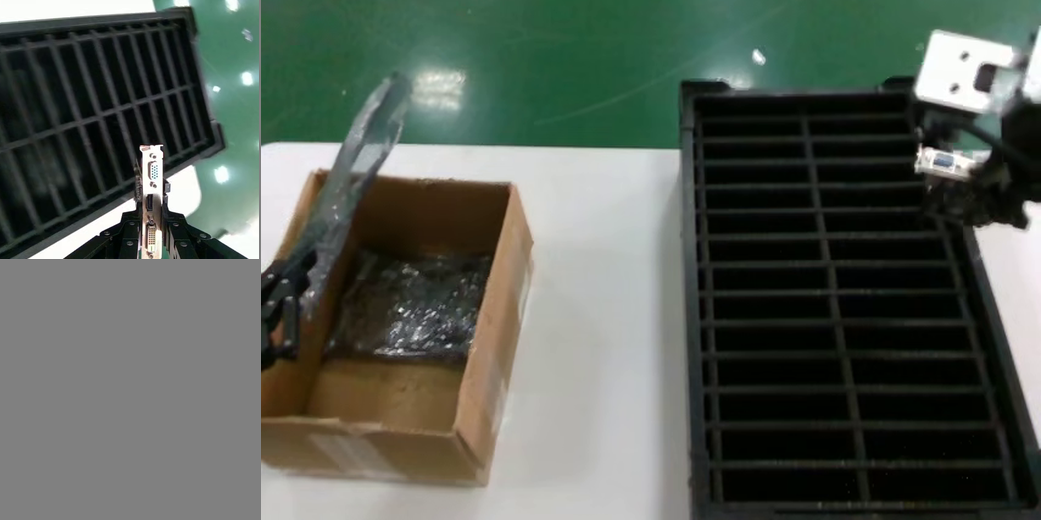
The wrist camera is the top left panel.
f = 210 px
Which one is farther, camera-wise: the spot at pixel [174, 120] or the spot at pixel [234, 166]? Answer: spot at pixel [234, 166]
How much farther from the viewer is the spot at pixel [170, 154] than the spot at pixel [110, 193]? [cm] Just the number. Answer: 7.4
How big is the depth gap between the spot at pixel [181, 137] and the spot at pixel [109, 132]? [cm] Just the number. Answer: 8.2
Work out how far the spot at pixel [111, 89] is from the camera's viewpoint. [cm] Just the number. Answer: 41.7
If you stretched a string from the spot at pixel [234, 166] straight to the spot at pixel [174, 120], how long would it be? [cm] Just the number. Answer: 55.3
